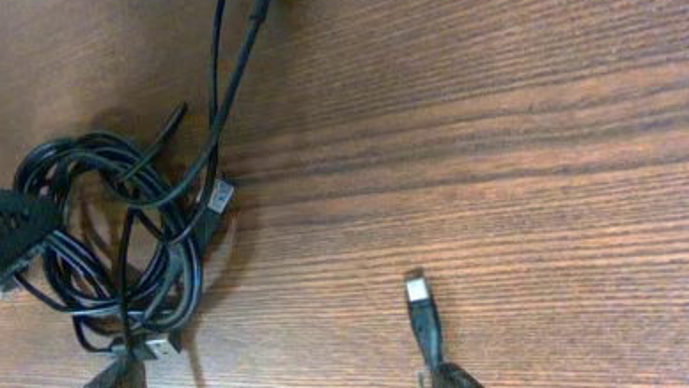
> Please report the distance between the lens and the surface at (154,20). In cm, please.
Approx. 26.5 cm
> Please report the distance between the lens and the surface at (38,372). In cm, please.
Approx. 30.3 cm
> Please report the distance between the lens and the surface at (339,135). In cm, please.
Approx. 21.9 cm
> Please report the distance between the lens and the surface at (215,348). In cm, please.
Approx. 24.5 cm
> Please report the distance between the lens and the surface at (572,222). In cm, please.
Approx. 18.1 cm
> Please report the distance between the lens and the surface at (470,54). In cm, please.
Approx. 19.6 cm
